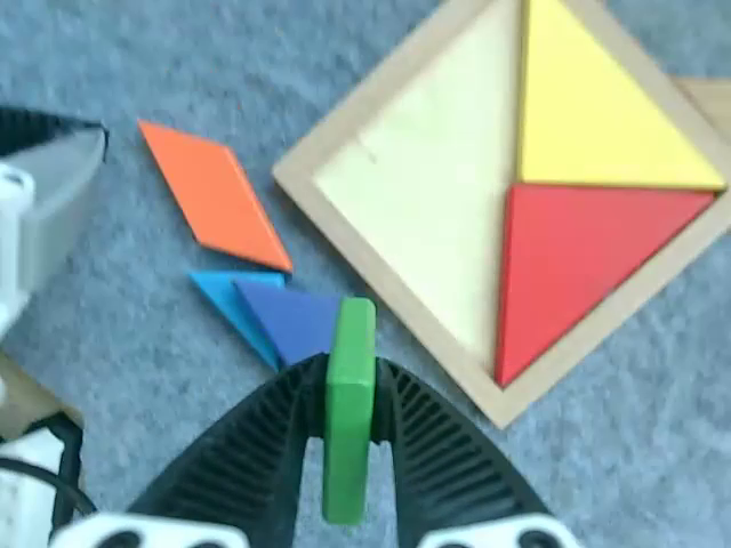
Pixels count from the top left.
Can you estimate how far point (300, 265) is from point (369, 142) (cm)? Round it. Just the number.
5

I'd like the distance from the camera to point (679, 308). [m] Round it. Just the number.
0.18

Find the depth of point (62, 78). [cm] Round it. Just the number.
19

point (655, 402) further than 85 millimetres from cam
yep

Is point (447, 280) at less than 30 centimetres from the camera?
yep

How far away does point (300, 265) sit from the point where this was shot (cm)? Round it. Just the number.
19

